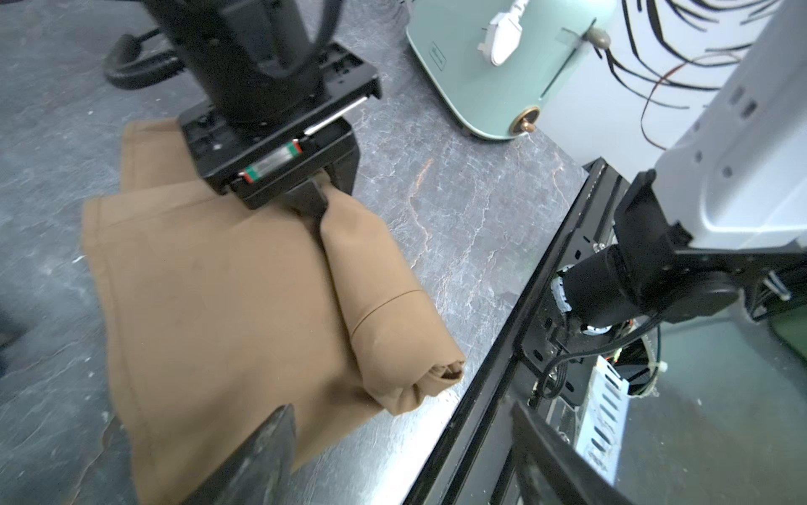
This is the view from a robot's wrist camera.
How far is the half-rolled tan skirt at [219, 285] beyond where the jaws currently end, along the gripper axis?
0.089 meters more.
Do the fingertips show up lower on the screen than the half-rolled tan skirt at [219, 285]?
Yes.
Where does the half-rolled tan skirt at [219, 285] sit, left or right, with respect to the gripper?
The answer is left.
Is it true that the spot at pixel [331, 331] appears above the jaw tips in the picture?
Yes.
